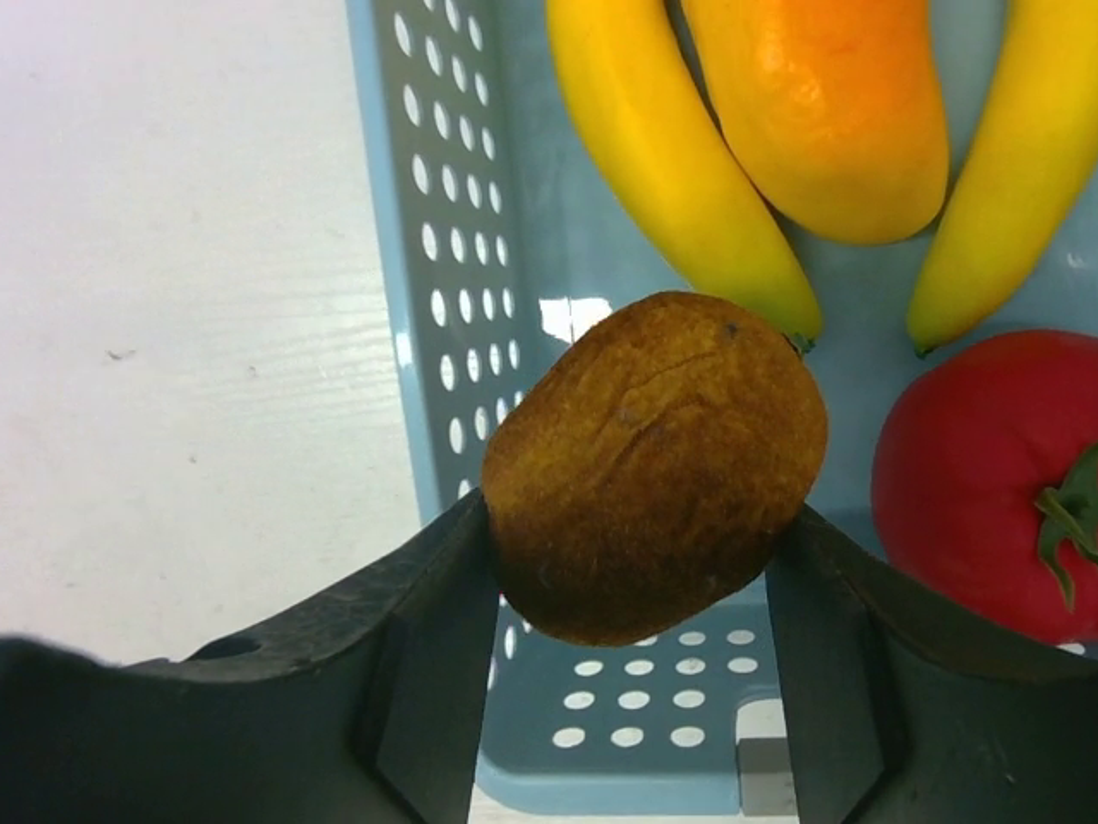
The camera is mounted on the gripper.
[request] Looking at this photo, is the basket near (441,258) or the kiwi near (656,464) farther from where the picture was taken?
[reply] basket
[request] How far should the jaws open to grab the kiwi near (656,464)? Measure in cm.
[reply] 6.3
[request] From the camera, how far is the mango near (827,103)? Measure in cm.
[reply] 17.6
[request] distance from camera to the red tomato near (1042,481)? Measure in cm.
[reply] 16.9
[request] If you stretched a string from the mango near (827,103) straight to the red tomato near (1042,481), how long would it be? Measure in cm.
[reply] 10.1
